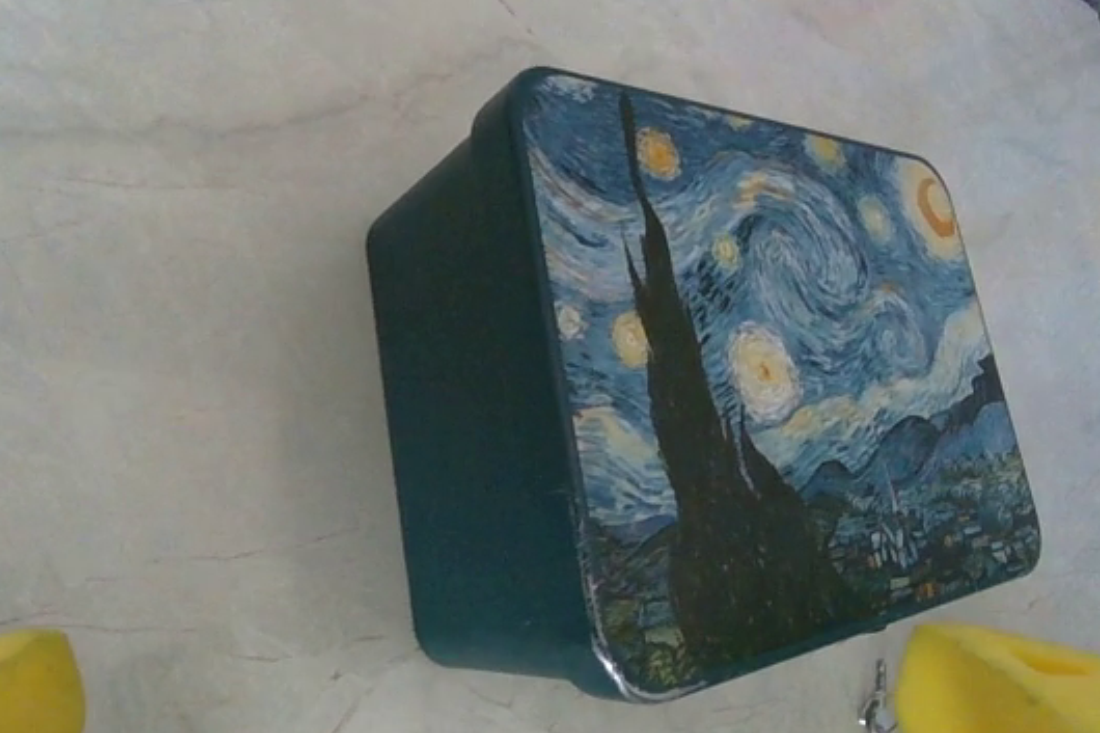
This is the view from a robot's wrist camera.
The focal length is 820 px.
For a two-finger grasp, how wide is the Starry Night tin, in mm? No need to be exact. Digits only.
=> 127
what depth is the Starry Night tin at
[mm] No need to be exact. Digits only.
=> 169
